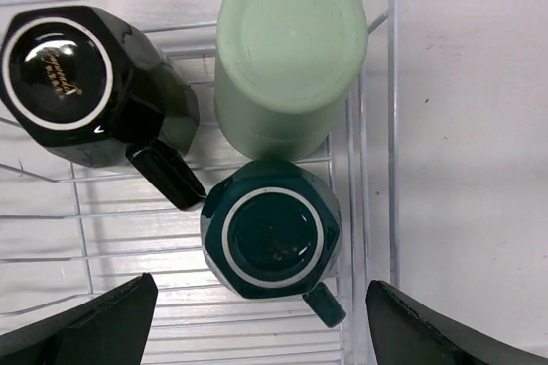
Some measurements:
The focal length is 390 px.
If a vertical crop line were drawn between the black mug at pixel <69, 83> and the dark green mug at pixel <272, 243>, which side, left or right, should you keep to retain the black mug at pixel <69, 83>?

Left

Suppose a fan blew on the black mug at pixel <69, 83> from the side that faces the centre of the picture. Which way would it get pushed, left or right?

Left

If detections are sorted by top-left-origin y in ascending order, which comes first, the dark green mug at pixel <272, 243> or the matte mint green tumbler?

The matte mint green tumbler

